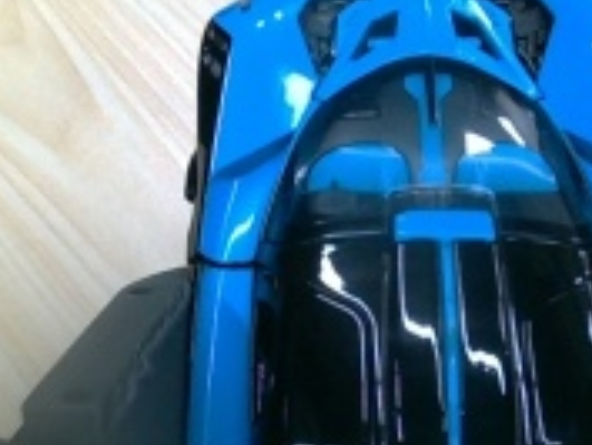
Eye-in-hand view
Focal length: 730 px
Q1. Say how much deeper the spot at pixel (x=51, y=215) sits than the spot at pixel (x=215, y=225).
A) 15 centimeters
B) 29 centimeters
A1. A

Q2. Report the depth value at the spot at pixel (x=553, y=1).
A) 9 centimeters
B) 6 centimeters
C) 15 centimeters
A2. A

Q3. Estimate depth: the spot at pixel (x=496, y=292).
A) 5 centimeters
B) 8 centimeters
A3. B

Q4. depth of the spot at pixel (x=292, y=312)
A) 12 centimeters
B) 27 centimeters
C) 18 centimeters
D) 8 centimeters
A4. D

Q5. Give an estimate of the distance between the spot at pixel (x=215, y=225) and the spot at pixel (x=489, y=413).
A) 4 centimeters
B) 20 centimeters
C) 7 centimeters
D) 11 centimeters
A5. A

Q6. Now find how far the spot at pixel (x=553, y=1) is from the spot at pixel (x=479, y=185).
A) 3 centimeters
B) 2 centimeters
A6. A

Q7. What's the camera depth reading for the spot at pixel (x=479, y=185)?
A) 8 centimeters
B) 14 centimeters
C) 23 centimeters
D) 5 centimeters
A7. A

